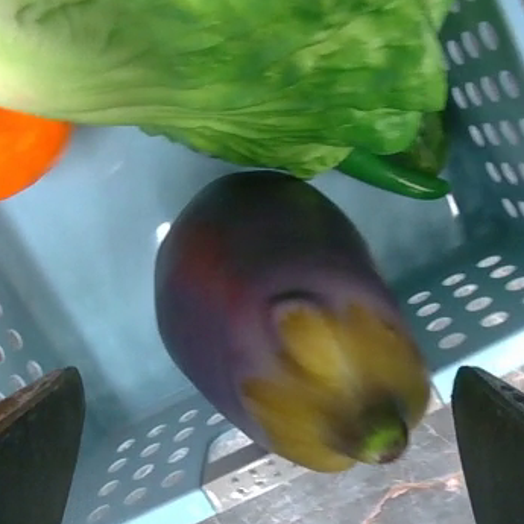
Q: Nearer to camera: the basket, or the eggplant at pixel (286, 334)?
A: the eggplant
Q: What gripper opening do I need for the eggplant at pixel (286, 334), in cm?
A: 5.5 cm
